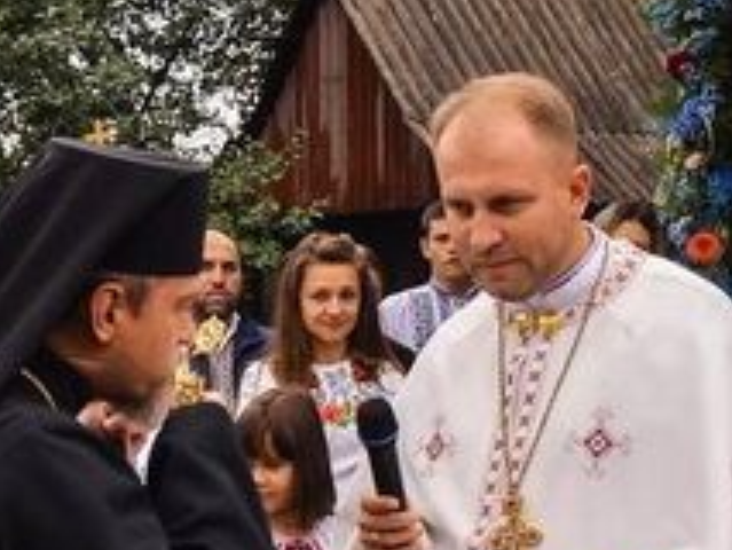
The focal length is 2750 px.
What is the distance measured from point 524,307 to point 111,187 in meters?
1.51

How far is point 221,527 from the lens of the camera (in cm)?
374

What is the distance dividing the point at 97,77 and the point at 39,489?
710 inches

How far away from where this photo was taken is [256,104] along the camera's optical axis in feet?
101

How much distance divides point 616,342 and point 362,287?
9.92 ft

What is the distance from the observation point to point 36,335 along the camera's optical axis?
3.66 m

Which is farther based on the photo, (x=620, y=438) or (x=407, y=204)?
(x=407, y=204)

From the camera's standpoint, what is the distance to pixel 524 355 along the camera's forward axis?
5.05 metres

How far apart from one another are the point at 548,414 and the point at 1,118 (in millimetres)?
15928

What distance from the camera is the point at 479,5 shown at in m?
28.8

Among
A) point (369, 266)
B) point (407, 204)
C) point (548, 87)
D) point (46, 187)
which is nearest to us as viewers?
point (46, 187)

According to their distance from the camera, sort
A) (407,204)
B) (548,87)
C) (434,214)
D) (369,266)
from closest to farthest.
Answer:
(548,87) → (369,266) → (434,214) → (407,204)

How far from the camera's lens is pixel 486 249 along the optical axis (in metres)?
4.87

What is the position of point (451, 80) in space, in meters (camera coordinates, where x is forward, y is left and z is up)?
(28.30, -0.89, 2.00)

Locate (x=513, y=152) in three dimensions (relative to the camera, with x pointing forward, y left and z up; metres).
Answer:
(4.76, -0.26, 0.21)

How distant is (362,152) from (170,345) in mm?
25349

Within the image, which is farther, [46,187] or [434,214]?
[434,214]

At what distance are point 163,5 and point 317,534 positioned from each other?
2593cm

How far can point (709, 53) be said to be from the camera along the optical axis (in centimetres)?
1097

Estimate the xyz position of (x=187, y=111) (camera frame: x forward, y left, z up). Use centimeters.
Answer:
(2907, 188, 172)

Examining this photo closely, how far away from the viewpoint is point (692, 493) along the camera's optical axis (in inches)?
190

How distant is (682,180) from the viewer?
430 inches
